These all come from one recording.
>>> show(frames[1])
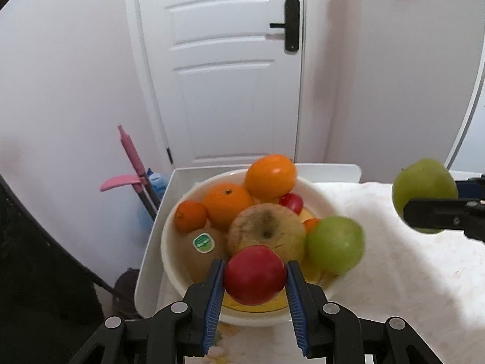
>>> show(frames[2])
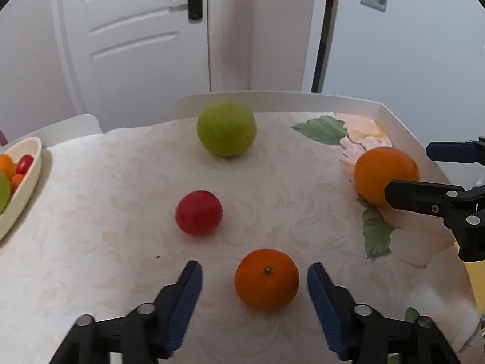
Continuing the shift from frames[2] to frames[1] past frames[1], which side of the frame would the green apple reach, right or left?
Right.
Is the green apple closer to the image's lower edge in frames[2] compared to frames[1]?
No.
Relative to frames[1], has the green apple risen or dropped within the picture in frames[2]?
Risen.
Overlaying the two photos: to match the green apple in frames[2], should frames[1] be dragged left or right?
Left.
